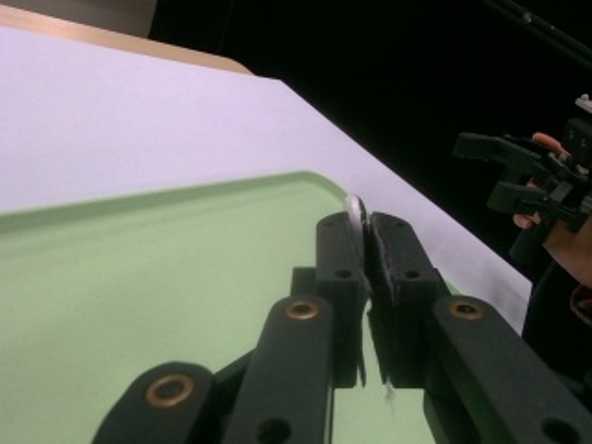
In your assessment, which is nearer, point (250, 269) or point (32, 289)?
point (32, 289)

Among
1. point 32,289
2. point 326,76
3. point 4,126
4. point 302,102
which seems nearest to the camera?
point 32,289

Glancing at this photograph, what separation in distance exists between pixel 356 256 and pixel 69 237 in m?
0.182

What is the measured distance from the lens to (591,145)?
33.5cm

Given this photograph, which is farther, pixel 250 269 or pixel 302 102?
pixel 302 102

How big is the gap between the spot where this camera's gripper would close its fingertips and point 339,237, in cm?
1.8

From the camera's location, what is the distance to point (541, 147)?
402 millimetres

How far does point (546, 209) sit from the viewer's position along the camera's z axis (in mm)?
317

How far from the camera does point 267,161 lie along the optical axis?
0.411 metres

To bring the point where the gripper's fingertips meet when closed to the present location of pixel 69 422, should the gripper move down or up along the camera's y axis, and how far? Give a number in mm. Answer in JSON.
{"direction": "down", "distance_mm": 66}

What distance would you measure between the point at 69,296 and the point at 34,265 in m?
0.023

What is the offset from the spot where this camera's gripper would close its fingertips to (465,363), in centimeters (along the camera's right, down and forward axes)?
(0.7, 1.3, -5.7)

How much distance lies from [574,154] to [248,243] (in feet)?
1.023

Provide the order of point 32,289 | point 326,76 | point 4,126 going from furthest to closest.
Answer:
point 326,76, point 4,126, point 32,289

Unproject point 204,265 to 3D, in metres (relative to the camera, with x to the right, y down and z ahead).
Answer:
(-0.055, 0.026, 0.248)

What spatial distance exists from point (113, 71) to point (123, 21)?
4.995 ft

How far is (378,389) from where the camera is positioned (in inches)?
9.39

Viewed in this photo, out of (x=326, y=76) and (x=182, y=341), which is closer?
(x=182, y=341)

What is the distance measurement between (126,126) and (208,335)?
20.2 cm

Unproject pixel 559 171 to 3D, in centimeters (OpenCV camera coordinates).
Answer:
(24.5, -4.7, 35.5)

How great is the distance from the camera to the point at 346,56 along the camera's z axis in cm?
128.6

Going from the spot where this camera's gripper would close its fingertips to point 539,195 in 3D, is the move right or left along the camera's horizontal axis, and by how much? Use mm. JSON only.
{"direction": "right", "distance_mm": 181}

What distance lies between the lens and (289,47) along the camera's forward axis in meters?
1.391

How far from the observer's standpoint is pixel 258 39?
1.448 meters

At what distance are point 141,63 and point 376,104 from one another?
94.7cm

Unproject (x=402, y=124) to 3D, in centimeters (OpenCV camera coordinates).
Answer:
(33.2, -30.3, 123.3)

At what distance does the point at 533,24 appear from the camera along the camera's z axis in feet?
3.279
